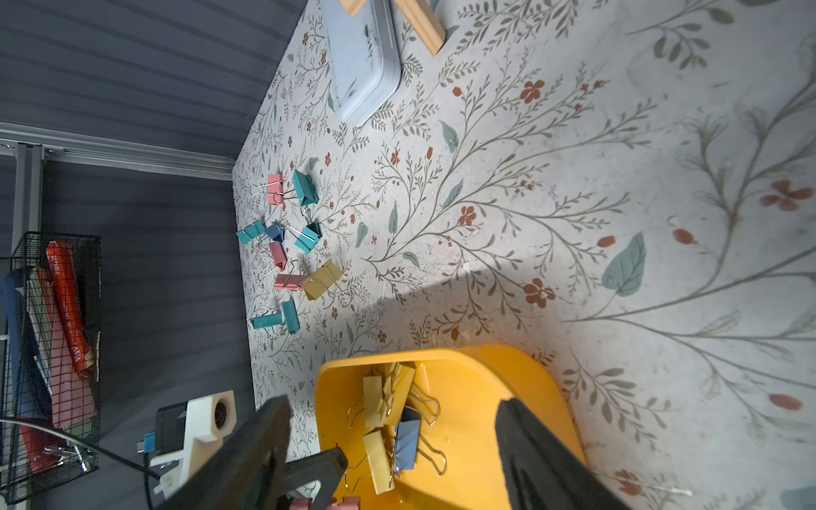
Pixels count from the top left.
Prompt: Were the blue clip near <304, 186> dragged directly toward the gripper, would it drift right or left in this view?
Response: right

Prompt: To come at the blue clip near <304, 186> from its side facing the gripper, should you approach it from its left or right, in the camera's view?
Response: right

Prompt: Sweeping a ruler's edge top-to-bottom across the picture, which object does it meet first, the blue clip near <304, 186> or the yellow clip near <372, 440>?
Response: the blue clip

